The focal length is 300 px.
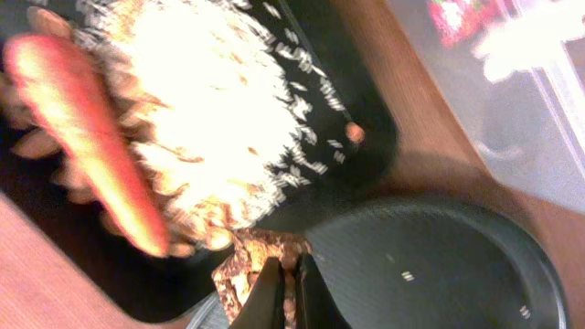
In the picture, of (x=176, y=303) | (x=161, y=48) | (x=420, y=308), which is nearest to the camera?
(x=161, y=48)

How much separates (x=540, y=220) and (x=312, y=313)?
30.2cm

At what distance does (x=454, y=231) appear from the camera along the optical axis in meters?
0.24

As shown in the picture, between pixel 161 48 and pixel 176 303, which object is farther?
pixel 176 303

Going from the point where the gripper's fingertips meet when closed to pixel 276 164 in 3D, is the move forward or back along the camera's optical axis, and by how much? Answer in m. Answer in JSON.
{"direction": "forward", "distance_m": 0.106}

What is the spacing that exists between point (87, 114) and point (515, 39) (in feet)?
0.70

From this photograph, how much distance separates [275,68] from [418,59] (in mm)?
105

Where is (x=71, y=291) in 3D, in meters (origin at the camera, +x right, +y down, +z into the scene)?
(-0.146, 0.083, 0.194)

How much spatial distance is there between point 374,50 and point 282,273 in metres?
0.17

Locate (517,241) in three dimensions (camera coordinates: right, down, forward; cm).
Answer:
(18.7, 6.3, 24.4)

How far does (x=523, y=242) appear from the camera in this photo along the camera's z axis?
243mm

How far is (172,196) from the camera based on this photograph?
18.6 cm

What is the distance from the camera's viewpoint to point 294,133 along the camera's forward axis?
199mm

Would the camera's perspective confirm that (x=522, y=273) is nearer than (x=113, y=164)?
No

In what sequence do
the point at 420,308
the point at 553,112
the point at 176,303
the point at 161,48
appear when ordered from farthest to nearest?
the point at 420,308 → the point at 176,303 → the point at 161,48 → the point at 553,112

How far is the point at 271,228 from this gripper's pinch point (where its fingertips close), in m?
0.12

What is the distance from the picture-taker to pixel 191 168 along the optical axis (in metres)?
0.19

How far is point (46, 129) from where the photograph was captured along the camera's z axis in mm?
166

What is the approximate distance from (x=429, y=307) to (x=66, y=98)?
0.982 feet

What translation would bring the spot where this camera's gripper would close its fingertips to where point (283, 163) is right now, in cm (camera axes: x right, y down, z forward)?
(-0.5, -3.5, 10.7)

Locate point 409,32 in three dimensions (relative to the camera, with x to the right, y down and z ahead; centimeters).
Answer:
(7.9, -9.0, 19.9)

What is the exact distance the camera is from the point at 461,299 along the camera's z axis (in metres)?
0.26

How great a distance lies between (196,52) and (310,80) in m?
0.07

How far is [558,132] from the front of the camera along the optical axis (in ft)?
0.48

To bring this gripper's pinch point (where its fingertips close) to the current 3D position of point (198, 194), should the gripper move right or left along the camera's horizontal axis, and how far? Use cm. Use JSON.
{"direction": "left", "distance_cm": 6.0}

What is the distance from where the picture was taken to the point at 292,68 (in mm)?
190
